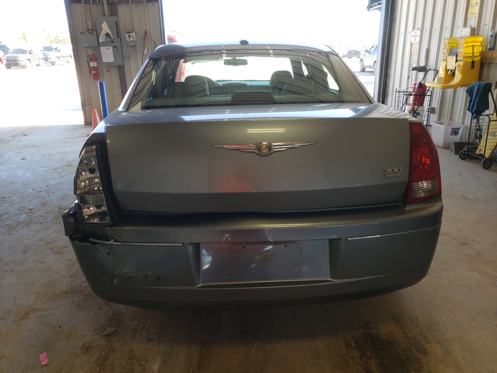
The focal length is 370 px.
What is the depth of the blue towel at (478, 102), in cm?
435.3
